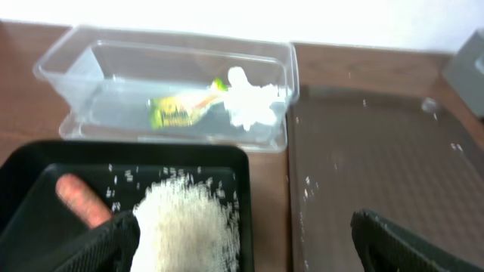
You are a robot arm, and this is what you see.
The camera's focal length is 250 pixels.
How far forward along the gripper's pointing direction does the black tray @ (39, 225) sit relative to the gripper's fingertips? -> 4.8 inches.
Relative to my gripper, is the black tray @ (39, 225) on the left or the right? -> Left.
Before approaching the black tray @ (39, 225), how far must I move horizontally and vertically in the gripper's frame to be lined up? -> Left by 8.7 inches / down by 5.1 inches.
